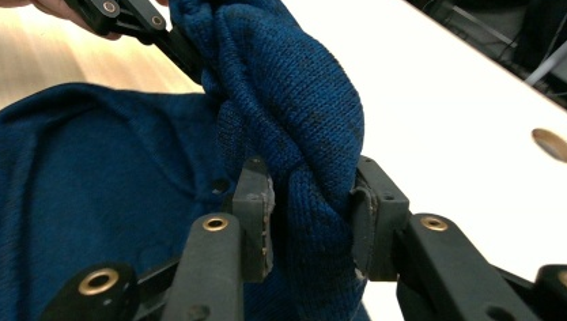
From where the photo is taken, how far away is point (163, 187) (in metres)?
0.194

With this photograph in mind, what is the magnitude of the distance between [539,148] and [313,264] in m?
0.341

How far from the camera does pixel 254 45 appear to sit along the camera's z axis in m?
0.095

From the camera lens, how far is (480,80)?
1.207ft

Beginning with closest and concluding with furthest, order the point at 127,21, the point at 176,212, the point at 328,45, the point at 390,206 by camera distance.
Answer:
the point at 390,206, the point at 127,21, the point at 176,212, the point at 328,45

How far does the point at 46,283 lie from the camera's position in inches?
5.84

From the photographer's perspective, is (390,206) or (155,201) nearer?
(390,206)

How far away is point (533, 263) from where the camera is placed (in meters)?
0.224

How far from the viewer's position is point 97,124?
8.25 inches

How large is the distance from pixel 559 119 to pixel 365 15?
271 millimetres

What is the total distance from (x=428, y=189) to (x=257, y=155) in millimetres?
195

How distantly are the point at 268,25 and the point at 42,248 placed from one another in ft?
0.546

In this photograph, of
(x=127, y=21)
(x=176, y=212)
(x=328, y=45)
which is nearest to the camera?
(x=127, y=21)

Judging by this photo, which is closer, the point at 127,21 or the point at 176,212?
the point at 127,21

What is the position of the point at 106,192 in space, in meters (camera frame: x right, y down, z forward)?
(-0.111, 0.020, 0.184)

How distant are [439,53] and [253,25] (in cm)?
37.7

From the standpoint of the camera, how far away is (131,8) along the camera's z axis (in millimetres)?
148

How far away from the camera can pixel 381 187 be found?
82 millimetres

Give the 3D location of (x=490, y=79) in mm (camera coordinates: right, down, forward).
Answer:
(265, -104, 376)

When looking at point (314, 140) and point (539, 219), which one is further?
point (539, 219)

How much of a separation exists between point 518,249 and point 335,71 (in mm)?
238

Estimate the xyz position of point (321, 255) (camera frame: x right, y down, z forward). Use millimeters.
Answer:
(12, 29, 91)

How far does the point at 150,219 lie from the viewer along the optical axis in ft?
0.590
